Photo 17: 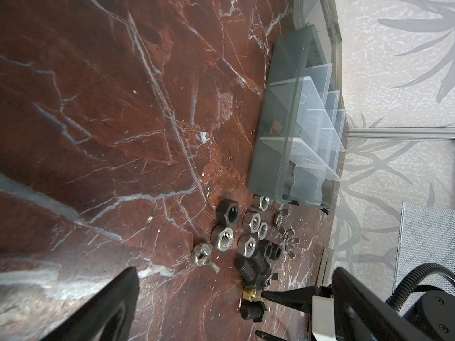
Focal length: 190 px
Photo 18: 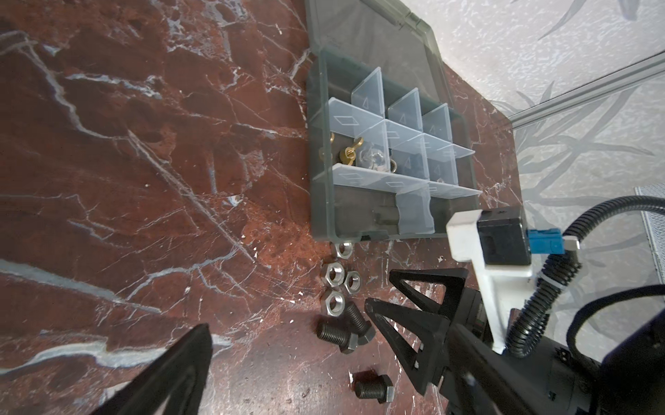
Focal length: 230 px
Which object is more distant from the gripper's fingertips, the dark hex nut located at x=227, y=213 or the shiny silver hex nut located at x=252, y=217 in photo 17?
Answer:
The shiny silver hex nut
